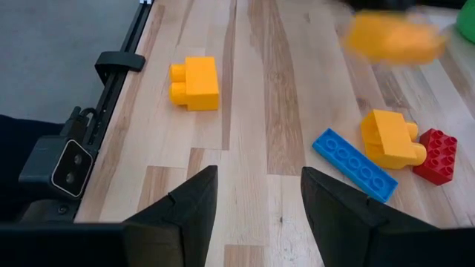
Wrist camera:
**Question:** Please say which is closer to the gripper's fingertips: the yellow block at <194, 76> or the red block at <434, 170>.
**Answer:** the yellow block

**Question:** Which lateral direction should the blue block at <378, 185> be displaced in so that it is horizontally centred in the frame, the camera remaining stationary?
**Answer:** left

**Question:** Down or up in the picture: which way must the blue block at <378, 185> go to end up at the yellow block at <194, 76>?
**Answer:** up

